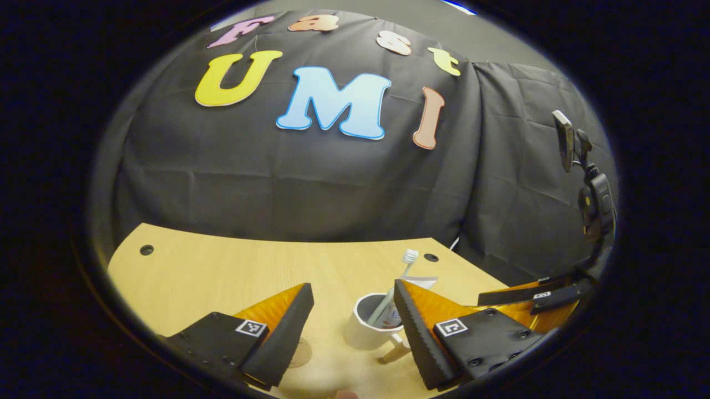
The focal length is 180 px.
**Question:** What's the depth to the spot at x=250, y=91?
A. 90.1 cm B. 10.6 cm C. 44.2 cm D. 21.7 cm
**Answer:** C. 44.2 cm

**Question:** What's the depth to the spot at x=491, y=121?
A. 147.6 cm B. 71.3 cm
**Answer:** B. 71.3 cm

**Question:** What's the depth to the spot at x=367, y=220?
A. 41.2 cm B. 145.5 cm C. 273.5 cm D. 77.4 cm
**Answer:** D. 77.4 cm

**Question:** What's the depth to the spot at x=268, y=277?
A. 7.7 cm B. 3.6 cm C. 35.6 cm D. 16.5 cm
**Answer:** C. 35.6 cm

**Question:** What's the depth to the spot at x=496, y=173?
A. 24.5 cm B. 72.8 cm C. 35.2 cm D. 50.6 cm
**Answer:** B. 72.8 cm

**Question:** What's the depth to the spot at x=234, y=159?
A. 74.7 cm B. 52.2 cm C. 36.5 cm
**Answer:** B. 52.2 cm

